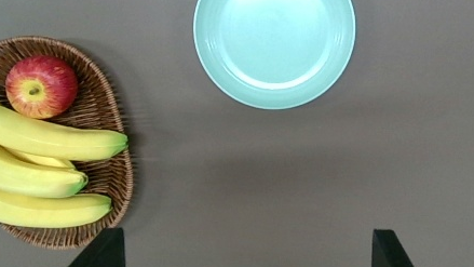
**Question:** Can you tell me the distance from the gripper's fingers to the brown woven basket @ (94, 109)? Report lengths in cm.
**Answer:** 43.6

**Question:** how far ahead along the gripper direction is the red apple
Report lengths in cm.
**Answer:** 31.6

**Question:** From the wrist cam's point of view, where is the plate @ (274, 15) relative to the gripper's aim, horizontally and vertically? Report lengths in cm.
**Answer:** 0.7 right; 11.0 up

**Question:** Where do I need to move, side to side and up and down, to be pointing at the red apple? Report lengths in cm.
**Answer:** 26.0 left; 2.8 up

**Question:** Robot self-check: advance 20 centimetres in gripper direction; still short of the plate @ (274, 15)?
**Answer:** Yes.

